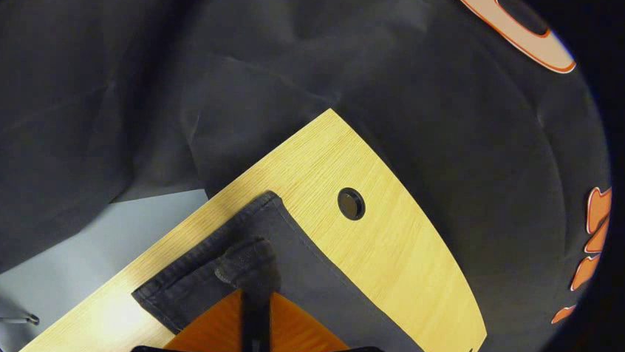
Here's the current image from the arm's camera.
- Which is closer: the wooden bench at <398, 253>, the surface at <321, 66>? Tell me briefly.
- The wooden bench at <398, 253>, it seems.
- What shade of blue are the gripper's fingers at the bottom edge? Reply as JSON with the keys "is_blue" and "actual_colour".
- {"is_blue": false, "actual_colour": "orange"}
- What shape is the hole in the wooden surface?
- Round or slightly oval
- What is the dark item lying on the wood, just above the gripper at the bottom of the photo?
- Dark denim-like clothing
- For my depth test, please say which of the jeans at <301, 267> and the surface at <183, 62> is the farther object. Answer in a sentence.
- The surface at <183, 62> is more distant.
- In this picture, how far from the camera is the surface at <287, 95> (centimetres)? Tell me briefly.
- Roughly 51.8 centimetres.
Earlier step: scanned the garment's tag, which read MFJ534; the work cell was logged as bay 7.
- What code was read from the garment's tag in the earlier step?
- The tag read MFJ534.
